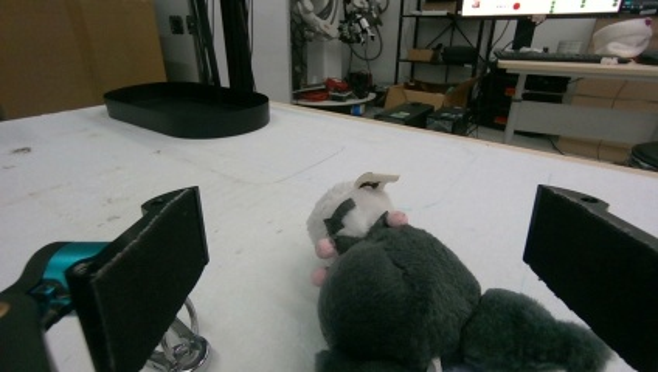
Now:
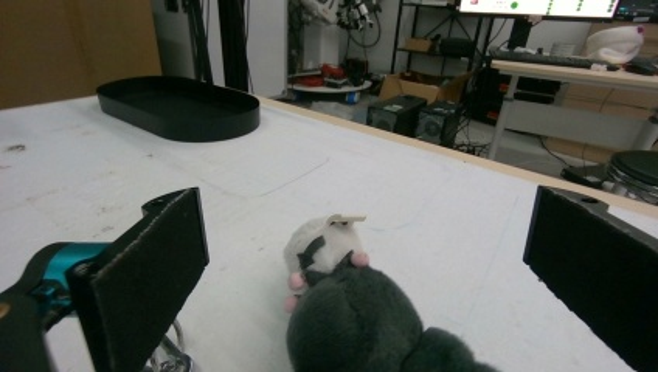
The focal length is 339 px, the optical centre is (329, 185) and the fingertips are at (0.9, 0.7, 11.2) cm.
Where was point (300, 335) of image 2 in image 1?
[336, 301]
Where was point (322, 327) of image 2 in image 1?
[362, 289]
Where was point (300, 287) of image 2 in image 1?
[329, 254]
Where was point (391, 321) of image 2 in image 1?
[446, 279]
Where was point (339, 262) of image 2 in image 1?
[373, 224]
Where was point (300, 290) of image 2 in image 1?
[329, 259]
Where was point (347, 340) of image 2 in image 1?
[395, 300]
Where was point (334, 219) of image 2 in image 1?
[365, 178]
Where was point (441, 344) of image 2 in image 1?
[509, 304]
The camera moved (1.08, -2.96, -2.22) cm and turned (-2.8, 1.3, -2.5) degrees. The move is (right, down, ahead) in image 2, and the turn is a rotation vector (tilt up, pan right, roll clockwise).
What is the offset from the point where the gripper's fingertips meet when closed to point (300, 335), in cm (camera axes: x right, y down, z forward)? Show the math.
Match in image 1: (336, 301)
Lens distortion: small
Without the rotation = (336, 301) rotated by (2.8, -1.3, 2.5) degrees = (324, 283)
Shift in y = 283 - 335 = -52 px
Pixels from centre = 283 - 185 = 98 px
Depth = (focal length × move down - pixels from centre × move ahead) / shift = (339 × (-2.96) - 98 × (-2.22)) / (-52) = (-1003.44 - (-217.56)) / (-52) = -785.88 / (-52) = 15.1 cm
Right of the camera = (x - centre x) × depth / focal length = (300 - 329) × 15.1 / 339 = -1.3 cm
Down from the camera = (y - centre y) × depth / focal length = (335 - 185) × 15.1 / 339 = 6.7 cm
From the fingertips = (right, down, depth) - fingertips = (-1.3, 6.7, 15.1) - (0.9, 0.7, 11.2) = (-2.2, 6.0, 3.9) cm
Would closing now pinch that exact spot? no
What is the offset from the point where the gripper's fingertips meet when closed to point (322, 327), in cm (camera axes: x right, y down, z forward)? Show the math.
Match in image 1: (362, 289)
Lens distortion: small
Without the rotation = (362, 289) rotated by (2.8, -1.3, 2.5) degrees = (350, 272)
Shift in y = 272 - 327 = -55 px
Pixels from centre = 272 - 185 = 87 px
Depth = (focal length × move down - pixels from centre × move ahead) / shift = (339 × (-2.96) - 87 × (-2.22)) / (-55) = (-1003.44 - (-193.14)) / (-55) = -810.3 / (-55) = 14.7 cm
Right of the camera = (x - centre x) × depth / focal length = (322 - 329) × 14.7 / 339 = -0.3 cm
Down from the camera = (y - centre y) × depth / focal length = (327 - 185) × 14.7 / 339 = 6.2 cm
From the fingertips = (right, down, depth) - fingertips = (-0.3, 6.2, 14.7) - (0.9, 0.7, 11.2) = (-1.2, 5.5, 3.5) cm
Would closing now pinch that exact spot? no
